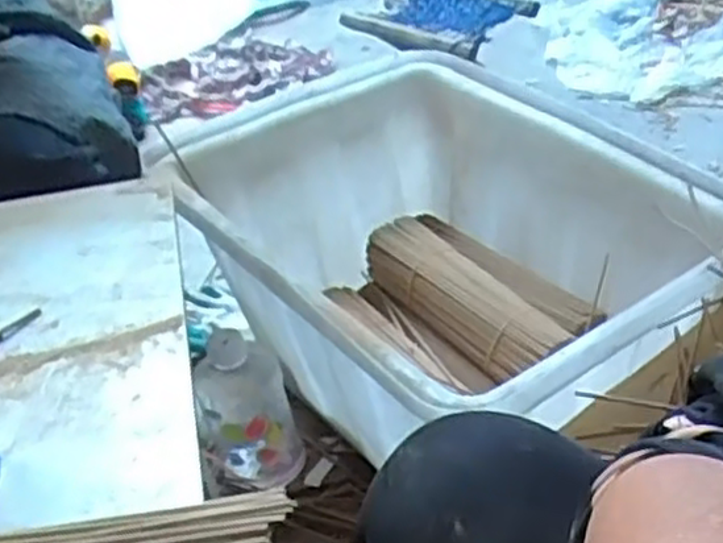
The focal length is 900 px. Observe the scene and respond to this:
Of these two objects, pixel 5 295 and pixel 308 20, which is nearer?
pixel 5 295

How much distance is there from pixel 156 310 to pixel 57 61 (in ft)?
1.594

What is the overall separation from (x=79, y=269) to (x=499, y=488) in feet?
1.204

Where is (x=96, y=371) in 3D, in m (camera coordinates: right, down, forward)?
(-0.162, 0.063, 0.579)

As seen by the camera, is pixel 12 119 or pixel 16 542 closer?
pixel 16 542

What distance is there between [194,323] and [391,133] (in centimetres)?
36.9

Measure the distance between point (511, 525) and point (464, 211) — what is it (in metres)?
0.820

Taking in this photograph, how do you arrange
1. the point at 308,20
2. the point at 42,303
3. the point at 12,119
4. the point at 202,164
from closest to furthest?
the point at 42,303, the point at 12,119, the point at 202,164, the point at 308,20

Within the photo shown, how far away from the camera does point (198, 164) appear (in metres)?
1.067

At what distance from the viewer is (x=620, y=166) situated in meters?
0.973

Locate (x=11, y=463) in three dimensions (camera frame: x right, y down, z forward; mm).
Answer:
(-194, 108, 524)

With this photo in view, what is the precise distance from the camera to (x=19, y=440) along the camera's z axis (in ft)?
1.763

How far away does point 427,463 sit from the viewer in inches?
18.30

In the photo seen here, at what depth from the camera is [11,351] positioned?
0.604 metres

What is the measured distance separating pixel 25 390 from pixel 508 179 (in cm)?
70.9

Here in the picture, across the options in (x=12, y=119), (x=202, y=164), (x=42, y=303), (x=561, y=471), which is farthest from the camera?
(x=202, y=164)

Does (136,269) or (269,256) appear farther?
(269,256)

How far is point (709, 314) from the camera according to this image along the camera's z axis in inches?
33.49

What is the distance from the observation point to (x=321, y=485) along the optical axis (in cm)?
100.6

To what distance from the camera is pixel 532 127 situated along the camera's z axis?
3.456 feet

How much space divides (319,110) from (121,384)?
607 millimetres

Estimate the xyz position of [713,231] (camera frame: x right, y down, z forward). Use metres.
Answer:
(0.335, -0.039, 0.832)

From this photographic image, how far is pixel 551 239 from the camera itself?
3.656 feet
